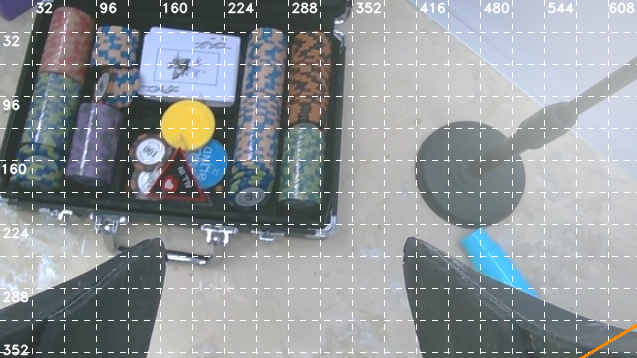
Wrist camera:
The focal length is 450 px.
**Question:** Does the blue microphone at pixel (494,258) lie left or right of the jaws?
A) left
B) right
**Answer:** B)

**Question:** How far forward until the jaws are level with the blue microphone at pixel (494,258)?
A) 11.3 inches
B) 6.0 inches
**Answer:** B)

